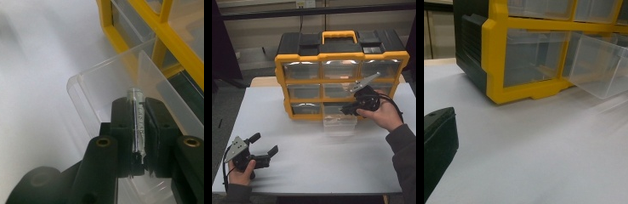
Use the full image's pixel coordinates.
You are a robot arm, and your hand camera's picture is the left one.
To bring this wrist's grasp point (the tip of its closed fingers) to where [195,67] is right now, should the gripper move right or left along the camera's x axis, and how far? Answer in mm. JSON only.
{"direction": "right", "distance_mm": 53}

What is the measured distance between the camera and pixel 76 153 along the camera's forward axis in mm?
237

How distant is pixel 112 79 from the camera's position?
0.203m

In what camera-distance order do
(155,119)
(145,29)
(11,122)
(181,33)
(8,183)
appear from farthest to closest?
(11,122) → (8,183) → (145,29) → (181,33) → (155,119)

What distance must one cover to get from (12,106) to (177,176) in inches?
10.35

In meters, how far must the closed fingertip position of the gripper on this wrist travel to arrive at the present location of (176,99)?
0.062

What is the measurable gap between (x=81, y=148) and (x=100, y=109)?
5.8cm

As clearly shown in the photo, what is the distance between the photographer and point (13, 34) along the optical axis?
34.3 cm

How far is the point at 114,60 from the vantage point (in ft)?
0.554

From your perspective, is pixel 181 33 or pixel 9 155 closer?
pixel 181 33

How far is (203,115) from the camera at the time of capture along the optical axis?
22.7 cm

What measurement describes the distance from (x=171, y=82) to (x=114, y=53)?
108 mm

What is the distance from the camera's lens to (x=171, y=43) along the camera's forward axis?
6.00 inches

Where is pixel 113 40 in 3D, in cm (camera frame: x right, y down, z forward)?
(1.8, -9.5, 28.4)

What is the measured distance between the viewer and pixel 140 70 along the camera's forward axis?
0.197m

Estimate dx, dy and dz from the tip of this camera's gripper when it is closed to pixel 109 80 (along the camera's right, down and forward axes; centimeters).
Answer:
(-1.1, -3.0, 8.9)

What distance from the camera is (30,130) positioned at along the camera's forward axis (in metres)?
0.258

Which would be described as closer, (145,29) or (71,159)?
(145,29)

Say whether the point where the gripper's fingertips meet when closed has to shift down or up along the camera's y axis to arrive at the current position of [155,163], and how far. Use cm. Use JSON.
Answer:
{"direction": "down", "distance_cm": 1.9}

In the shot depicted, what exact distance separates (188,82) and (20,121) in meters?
0.236

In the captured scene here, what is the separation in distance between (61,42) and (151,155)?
293 mm

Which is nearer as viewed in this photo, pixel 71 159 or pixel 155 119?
pixel 155 119

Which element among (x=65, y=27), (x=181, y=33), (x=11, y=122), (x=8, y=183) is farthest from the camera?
(x=65, y=27)

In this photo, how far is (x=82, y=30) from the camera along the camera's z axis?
0.333 meters

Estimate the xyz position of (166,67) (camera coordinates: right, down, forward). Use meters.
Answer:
(0.087, -0.046, 0.238)

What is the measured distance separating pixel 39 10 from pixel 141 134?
14.53 inches

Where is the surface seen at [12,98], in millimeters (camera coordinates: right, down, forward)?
(-130, -6, 284)
